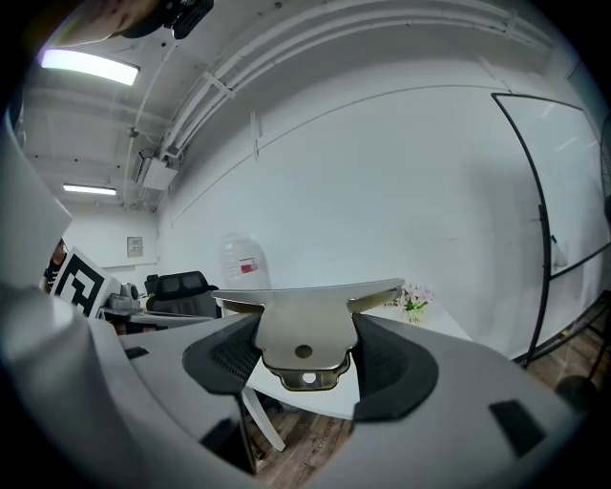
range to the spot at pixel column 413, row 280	68cm
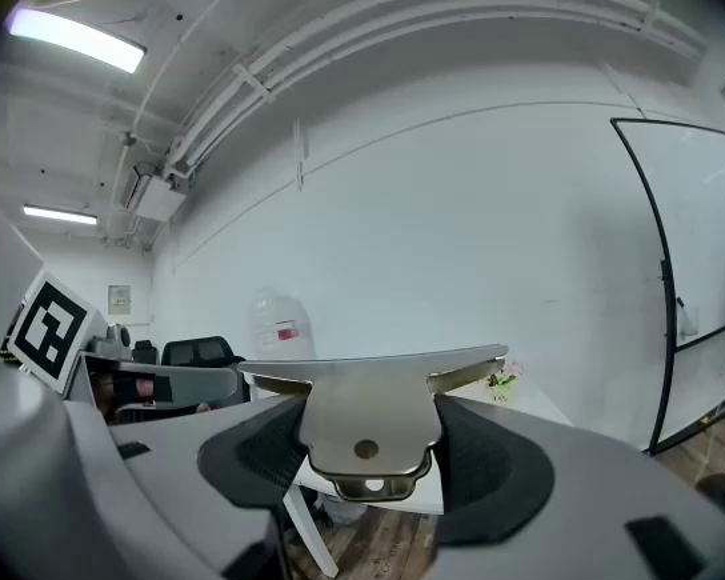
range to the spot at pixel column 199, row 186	216cm
